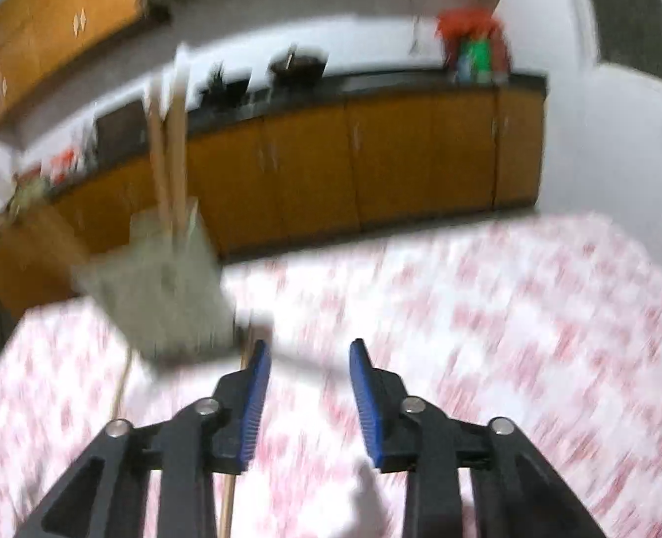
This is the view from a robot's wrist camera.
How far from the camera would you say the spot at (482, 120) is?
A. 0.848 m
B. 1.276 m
B.

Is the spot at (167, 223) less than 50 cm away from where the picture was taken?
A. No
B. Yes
B.

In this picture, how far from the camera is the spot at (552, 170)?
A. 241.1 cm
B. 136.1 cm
B.

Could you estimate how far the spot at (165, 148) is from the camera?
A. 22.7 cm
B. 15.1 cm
B.

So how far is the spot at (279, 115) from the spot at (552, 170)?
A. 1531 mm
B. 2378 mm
A.

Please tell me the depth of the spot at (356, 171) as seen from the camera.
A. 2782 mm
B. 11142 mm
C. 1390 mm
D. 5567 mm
C.

